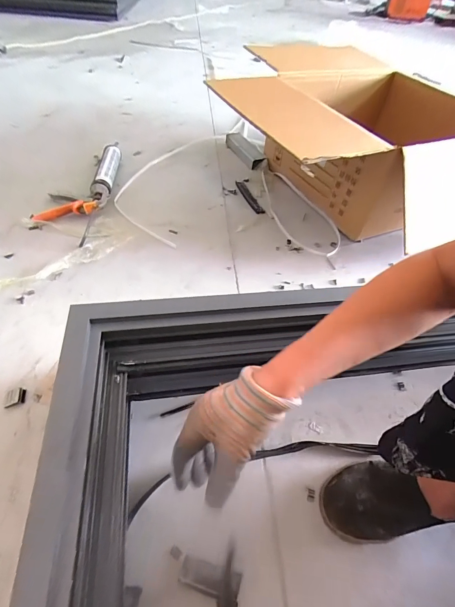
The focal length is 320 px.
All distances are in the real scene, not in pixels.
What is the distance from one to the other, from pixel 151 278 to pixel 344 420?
503 millimetres

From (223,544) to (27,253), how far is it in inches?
29.00

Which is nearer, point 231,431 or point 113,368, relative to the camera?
point 231,431

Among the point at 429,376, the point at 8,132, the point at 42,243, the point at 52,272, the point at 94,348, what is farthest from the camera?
the point at 8,132

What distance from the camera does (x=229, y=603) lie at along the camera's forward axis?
0.394 metres

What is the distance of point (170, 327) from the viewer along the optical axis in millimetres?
397

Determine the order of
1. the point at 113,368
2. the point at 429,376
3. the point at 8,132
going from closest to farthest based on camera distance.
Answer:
the point at 113,368 < the point at 429,376 < the point at 8,132

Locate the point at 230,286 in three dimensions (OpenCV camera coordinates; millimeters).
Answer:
(8, -41, 770)

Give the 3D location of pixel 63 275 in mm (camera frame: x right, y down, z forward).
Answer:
(-371, -63, 731)

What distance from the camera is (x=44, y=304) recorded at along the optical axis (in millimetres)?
666

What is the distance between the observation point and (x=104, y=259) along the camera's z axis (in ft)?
2.503

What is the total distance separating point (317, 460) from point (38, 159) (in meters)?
1.185

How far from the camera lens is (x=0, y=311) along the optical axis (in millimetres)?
664

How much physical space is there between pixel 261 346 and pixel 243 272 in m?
0.357

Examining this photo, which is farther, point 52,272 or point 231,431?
point 52,272

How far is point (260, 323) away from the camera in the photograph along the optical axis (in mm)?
421

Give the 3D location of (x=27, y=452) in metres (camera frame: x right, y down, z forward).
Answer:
(-0.303, 0.225, 0.488)

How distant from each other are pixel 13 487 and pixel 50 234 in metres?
0.584

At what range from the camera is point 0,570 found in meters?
0.405

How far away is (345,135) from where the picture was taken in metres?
0.845

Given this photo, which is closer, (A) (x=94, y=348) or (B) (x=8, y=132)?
(A) (x=94, y=348)

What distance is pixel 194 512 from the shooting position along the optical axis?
1.468ft

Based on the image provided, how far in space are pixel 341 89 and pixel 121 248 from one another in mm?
921
